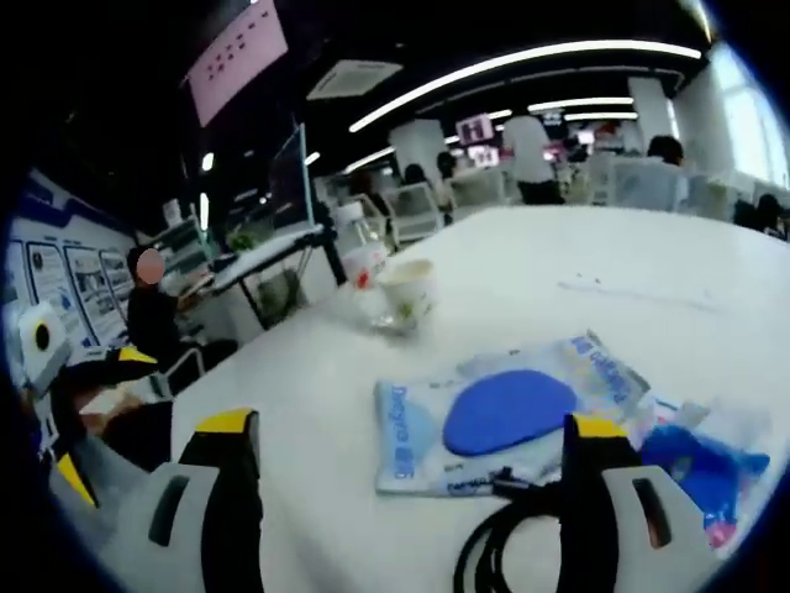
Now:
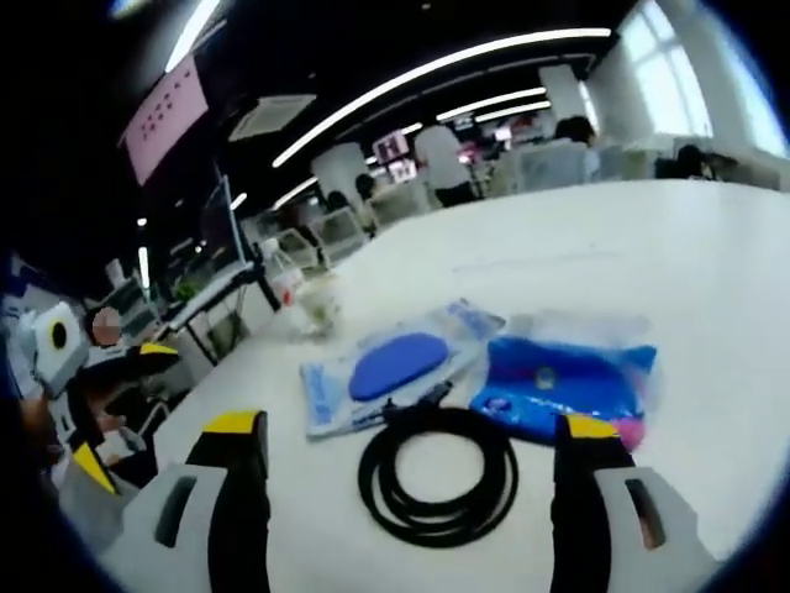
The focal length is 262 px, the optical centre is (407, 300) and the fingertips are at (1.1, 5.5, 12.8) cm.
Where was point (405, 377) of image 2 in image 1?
[524, 436]
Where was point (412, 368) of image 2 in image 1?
[534, 426]
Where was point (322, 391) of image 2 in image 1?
[405, 427]
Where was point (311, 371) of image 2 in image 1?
[392, 395]
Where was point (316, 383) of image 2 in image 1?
[398, 416]
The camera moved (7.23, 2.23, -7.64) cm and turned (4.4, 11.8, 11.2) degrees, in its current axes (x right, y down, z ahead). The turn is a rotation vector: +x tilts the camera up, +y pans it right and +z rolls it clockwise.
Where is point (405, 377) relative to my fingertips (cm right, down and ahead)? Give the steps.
In image 1: (524, 436)
Lens distortion: too large to triangulate
Estimated depth: about 24.4 cm
Right of the camera = (x - centre x) * depth / focal length = (405 - 407) * 24.4 / 262 = -0.2 cm
Down from the camera = (y - centre y) * depth / focal length = (377 - 300) * 24.4 / 262 = 7.2 cm
Offset = (right, down, depth) - fingertips = (-0.2, 7.2, 24.4) - (1.1, 5.5, 12.8) = (-1.3, 1.7, 11.6) cm
If I closed now, would that point be between the fingertips? no
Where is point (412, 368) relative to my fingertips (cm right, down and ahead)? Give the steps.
In image 1: (534, 426)
Lens distortion: too large to triangulate
Estimated depth: about 25.0 cm
Right of the camera = (x - centre x) * depth / focal length = (412 - 407) * 25.0 / 262 = 0.5 cm
Down from the camera = (y - centre y) * depth / focal length = (368 - 300) * 25.0 / 262 = 6.5 cm
Offset = (right, down, depth) - fingertips = (0.5, 6.5, 25.0) - (1.1, 5.5, 12.8) = (-0.6, 1.0, 12.2) cm
If I closed now, would that point be between the fingertips? no
